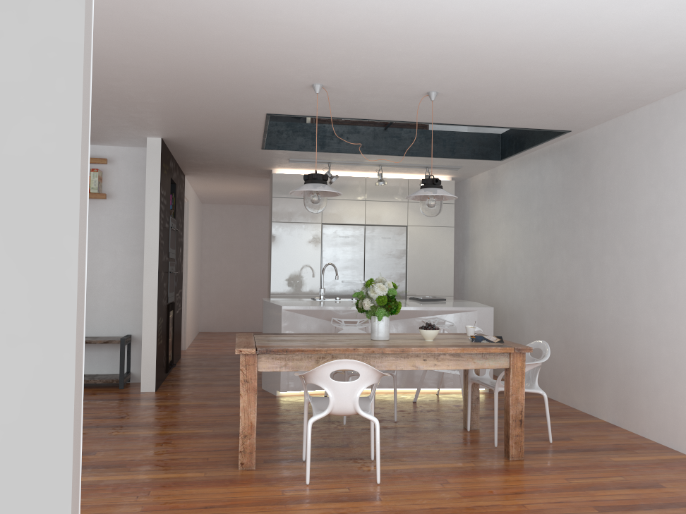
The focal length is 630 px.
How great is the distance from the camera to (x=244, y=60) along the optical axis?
3.88m

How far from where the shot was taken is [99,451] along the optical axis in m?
4.12

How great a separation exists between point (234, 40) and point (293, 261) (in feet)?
14.9

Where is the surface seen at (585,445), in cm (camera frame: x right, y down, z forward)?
(171, 134, 441)

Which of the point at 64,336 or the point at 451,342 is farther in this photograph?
the point at 451,342

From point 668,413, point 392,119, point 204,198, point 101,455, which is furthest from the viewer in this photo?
point 204,198

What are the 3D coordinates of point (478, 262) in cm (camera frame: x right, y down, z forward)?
(175, 7, 808)

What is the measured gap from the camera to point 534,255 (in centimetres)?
651

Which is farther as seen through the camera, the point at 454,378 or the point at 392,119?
the point at 454,378

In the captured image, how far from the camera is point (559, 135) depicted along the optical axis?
18.9 ft

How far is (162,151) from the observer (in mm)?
6290

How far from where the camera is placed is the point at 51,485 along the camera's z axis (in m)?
1.84

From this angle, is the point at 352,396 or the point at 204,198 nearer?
the point at 352,396

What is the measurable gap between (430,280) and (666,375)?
13.0ft

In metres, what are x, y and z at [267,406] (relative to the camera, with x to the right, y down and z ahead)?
(-0.67, 1.33, 5.57)

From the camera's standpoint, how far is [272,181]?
7.89m

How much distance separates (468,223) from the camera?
844 cm

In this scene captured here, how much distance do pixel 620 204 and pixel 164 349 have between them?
4.74 metres

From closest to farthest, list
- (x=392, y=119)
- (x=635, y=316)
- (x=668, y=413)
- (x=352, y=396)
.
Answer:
1. (x=352, y=396)
2. (x=668, y=413)
3. (x=635, y=316)
4. (x=392, y=119)

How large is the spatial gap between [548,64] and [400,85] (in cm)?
100

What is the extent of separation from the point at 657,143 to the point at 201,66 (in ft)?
10.8

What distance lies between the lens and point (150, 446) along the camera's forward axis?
4252mm

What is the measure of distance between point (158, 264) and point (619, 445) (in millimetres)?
4365
